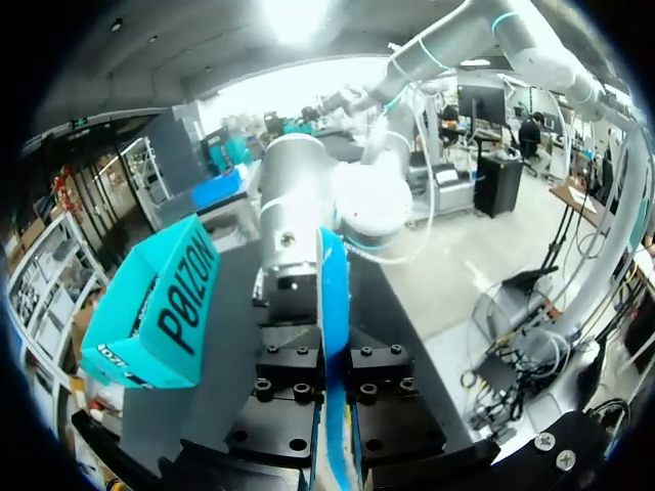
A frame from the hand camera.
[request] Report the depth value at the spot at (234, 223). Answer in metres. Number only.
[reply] 1.7
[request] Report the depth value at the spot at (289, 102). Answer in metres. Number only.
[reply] 3.6
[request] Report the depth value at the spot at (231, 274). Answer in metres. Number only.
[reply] 0.5
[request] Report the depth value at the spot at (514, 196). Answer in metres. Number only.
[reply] 1.5
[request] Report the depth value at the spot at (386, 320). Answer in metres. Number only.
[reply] 0.3
